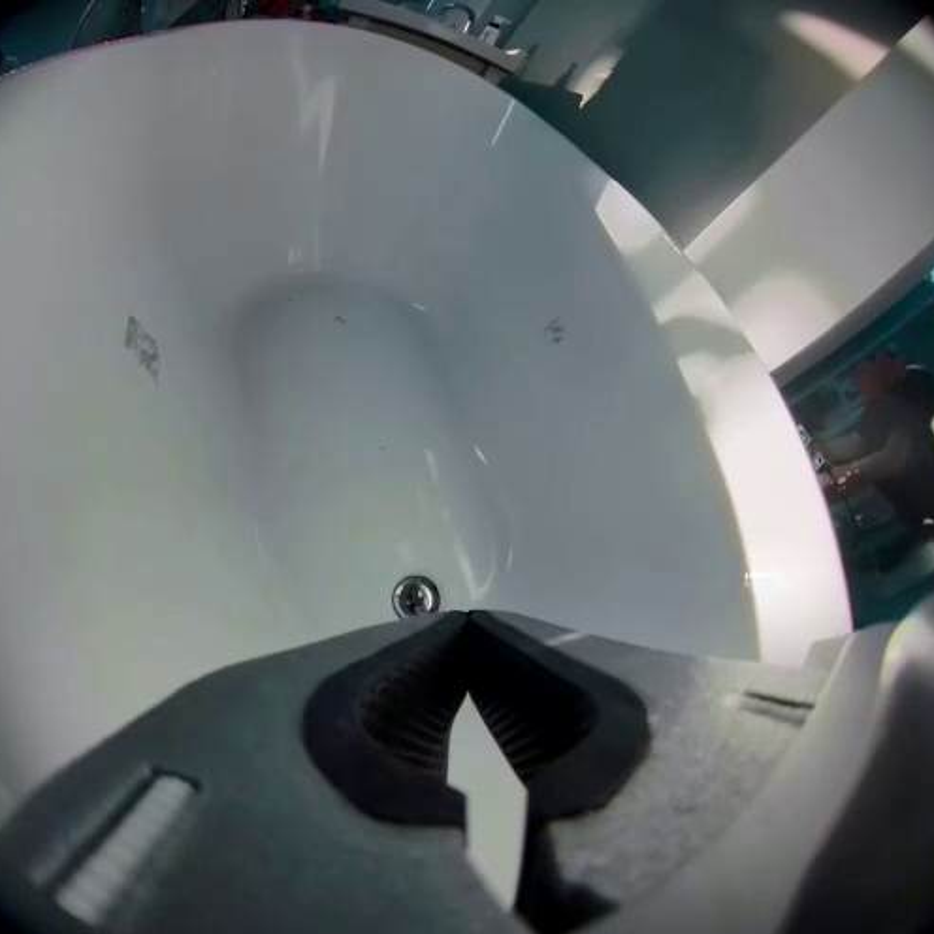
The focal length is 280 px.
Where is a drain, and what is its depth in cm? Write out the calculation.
Pixel: (415, 595)
Endpoints: (392, 595), (439, 595)
Apparent size = 439 - 392 = 47 px
Actual size ≈ 6.7 cm
Depth = focal length * actual size / apparent size = 280 * 6.7 / 47 = 39.9 cm
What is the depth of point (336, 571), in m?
0.360
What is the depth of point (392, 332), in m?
0.534
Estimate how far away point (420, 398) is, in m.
0.501
